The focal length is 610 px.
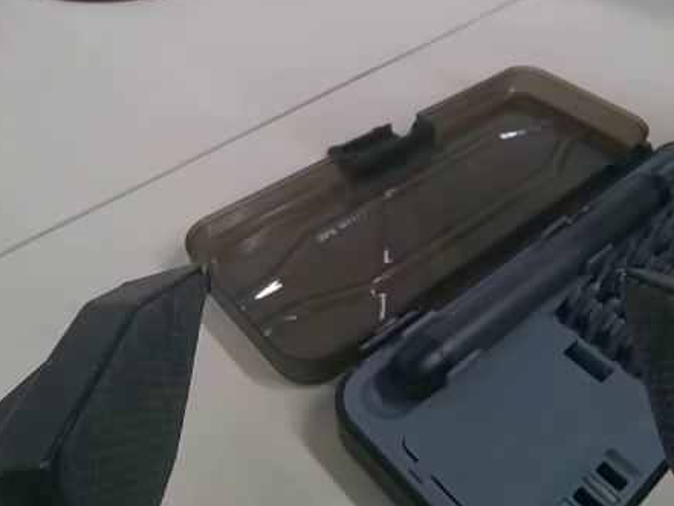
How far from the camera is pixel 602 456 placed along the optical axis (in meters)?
0.16

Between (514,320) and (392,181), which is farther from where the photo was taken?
(392,181)

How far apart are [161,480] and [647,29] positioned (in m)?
0.40

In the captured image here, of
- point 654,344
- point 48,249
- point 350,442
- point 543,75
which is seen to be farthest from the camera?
point 543,75

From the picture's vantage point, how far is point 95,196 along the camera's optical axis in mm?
264

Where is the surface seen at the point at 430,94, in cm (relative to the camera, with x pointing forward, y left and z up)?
(32.0, -5.0, 8.5)

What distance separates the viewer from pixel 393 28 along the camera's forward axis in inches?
14.79

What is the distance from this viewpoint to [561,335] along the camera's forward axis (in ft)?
0.62

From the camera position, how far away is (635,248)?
0.697ft

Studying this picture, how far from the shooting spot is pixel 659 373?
8.9cm

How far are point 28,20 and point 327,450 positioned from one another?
0.35 meters

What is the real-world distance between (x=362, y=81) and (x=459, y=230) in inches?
5.17

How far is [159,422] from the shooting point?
8.0 centimetres

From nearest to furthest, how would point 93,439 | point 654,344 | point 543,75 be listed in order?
1. point 93,439
2. point 654,344
3. point 543,75

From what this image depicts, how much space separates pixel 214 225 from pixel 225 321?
42mm

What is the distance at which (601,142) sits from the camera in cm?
27.2

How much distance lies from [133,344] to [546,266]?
0.16m

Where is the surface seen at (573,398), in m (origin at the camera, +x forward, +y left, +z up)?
(0.174, -0.069, -0.042)

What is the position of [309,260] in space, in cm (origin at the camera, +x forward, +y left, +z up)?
(22.7, 1.0, -0.3)

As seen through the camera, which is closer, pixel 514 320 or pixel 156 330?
pixel 156 330

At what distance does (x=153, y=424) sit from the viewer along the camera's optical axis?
78mm

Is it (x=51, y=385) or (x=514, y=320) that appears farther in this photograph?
(x=514, y=320)

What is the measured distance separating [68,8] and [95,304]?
393 mm
